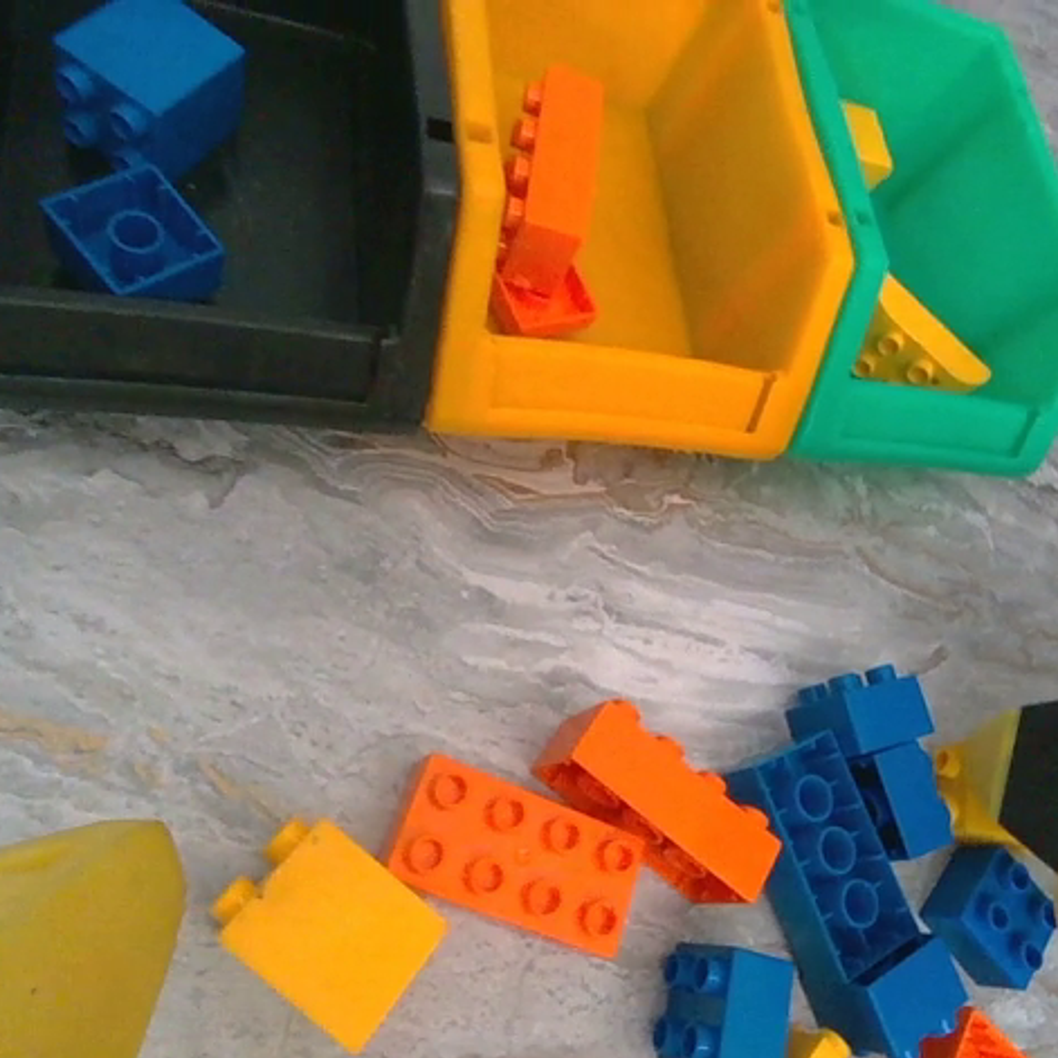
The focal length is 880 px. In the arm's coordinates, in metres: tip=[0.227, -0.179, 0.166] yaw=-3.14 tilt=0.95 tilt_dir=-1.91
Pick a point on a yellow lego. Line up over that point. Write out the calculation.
Yellow lego: at (333, 931)
Where the gripper would land: (382, 907)
Offset right in the picture ≈ -0.010 m
Offset up in the picture ≈ -0.005 m
Picture right, in the arm's axes = (cos(yaw), sin(yaw)) = (cos(-3.14), sin(-3.14)) = (-1.000, -0.002)
Picture up, in the arm's axes = (-sin(yaw), cos(yaw)) = (0.002, -1.000)
Move = offset right × picture right + offset up × picture up = -0.010 × (-1.000, -0.002) + (-0.005) × (0.002, -1.000) = (0.010, 0.005) m
Target = tip + move = (0.227, -0.179) + (0.010, 0.005) = (0.237, -0.174) m
Distance to move = √(0.010² + 0.005²) = 0.011 m
Lined up already (within 0.02 m)? 0.011 < 0.02, so yes
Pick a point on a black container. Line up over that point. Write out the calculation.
Black container: at (333, 192)
Where the gripper would land: (382, 907)
Offset right in the picture ≈ -0.035 m
Offset up in the picture ≈ 0.216 m
Picture right, in the arm's axes = (cos(yaw), sin(yaw)) = (cos(-3.14), sin(-3.14)) = (-1.000, -0.002)
Picture up, in the arm's axes = (-sin(yaw), cos(yaw)) = (0.002, -1.000)
Move = offset right × picture right + offset up × picture up = -0.035 × (-1.000, -0.002) + 0.216 × (0.002, -1.000) = (0.035, -0.216) m
Target = tip + move = (0.227, -0.179) + (0.035, -0.216) = (0.262, -0.395) m
Distance to move = √(0.035² + (-0.216)²) = 0.219 m
Lined up already (within 0.02 m)? 0.219 ≥ 0.02, so no
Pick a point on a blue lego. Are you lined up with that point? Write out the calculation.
Blue lego: at (149, 77)
Where the gripper would land: (382, 907)
Offset right in the picture ≈ -0.088 m
Offset up in the picture ≈ 0.206 m
Picture right, in the arm's axes = (cos(yaw), sin(yaw)) = (cos(-3.14), sin(-3.14)) = (-1.000, -0.002)
Picture up, in the arm's axes = (-sin(yaw), cos(yaw)) = (0.002, -1.000)
Move = offset right × picture right + offset up × picture up = -0.088 × (-1.000, -0.002) + 0.206 × (0.002, -1.000) = (0.088, -0.206) m
Target = tip + move = (0.227, -0.179) + (0.088, -0.206) = (0.315, -0.385) m
Distance to move = √(0.088² + (-0.206)²) = 0.224 m
Lined up (within 0.02 m)? 0.224 ≥ 0.02, so no
